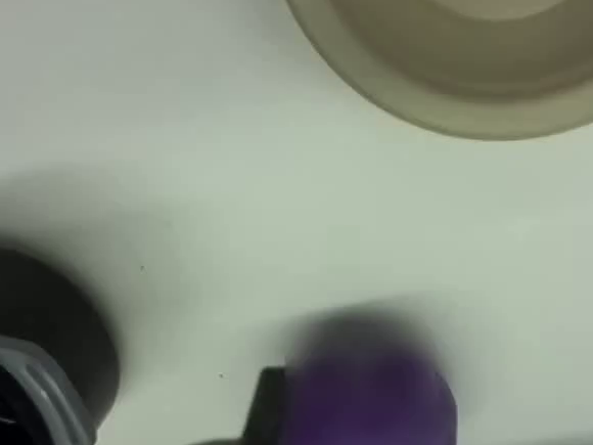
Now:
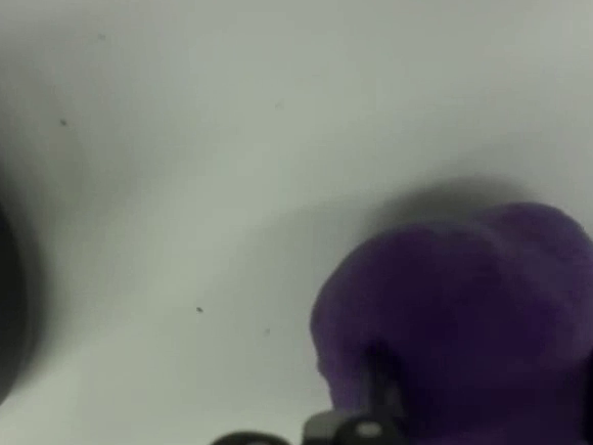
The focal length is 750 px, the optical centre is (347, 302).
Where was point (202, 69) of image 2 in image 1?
[230, 247]
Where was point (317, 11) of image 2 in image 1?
[301, 224]
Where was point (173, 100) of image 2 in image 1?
[210, 262]
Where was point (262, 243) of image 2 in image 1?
[260, 342]
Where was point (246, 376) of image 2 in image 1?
[246, 413]
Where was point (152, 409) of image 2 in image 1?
[186, 426]
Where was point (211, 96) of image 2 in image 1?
[234, 262]
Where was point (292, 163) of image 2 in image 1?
[282, 302]
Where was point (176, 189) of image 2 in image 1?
[209, 309]
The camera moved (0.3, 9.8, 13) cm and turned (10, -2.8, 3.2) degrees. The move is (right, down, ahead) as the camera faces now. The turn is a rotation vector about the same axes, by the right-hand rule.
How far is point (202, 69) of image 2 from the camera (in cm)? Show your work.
In image 1: (230, 247)
Lens distortion: small
Corrected for the turn = (230, 247) rotated by (-10, 2.8, -3.2) degrees = (268, 384)
Parallax in y = 384 - 69 = 315 px
Pixels from centre = 384 - 302 = 82 px
Depth = (focal length * move down - pixels from centre * move ahead) / parallax = (750 * 9.8 - 82 * 13) / 315 = (7350 - 1066) / 315 = 6284 / 315 = 19.9 cm
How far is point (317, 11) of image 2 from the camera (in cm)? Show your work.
In image 1: (301, 224)
Lens distortion: small
Corrected for the turn = (301, 224) rotated by (-10, 2.8, -3.2) degrees = (337, 357)
Parallax in y = 357 - 11 = 346 px
Pixels from centre = 357 - 302 = 55 px
Depth = (focal length * move down - pixels from centre * move ahead) / parallax = (750 * 9.8 - 55 * 13) / 346 = (7350 - 715) / 346 = 6635 / 346 = 19.2 cm
